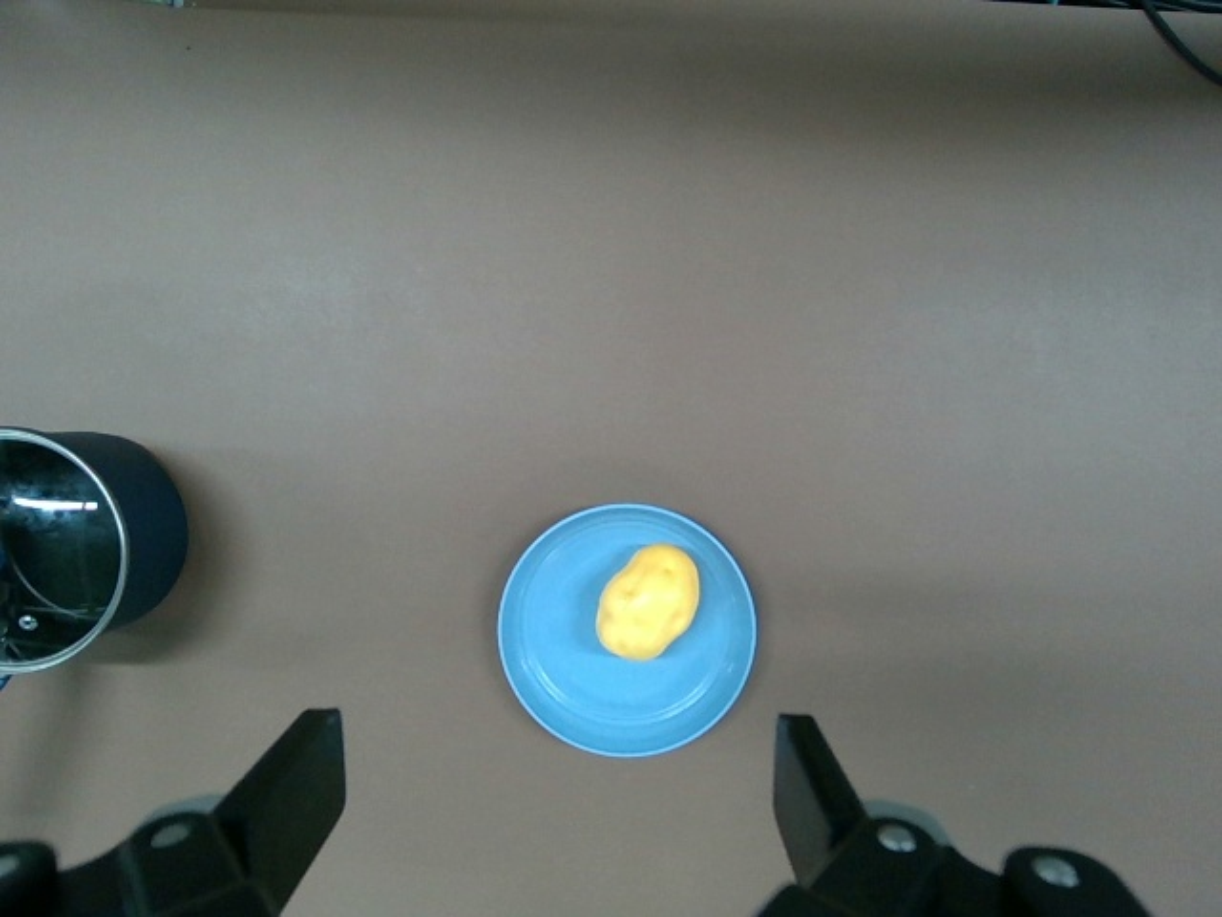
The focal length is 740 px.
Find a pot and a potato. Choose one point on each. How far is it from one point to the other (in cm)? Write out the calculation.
Pot: at (144, 526), depth ~ 53.0 cm
Potato: at (652, 598), depth ~ 54.2 cm
Gap across the image ~ 37.2 cm
Depth gap = 54.2 - 53.0 = 1.2 cm
Distance = sqrt(gap across the image**2 + depth gap**2) = sqrt(37.2**2 + 1.2**2) = 37.2 cm
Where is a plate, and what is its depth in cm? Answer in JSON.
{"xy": [573, 694], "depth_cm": 58.9}
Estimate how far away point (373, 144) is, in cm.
57.2
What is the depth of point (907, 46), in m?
0.561
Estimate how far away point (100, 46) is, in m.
0.570
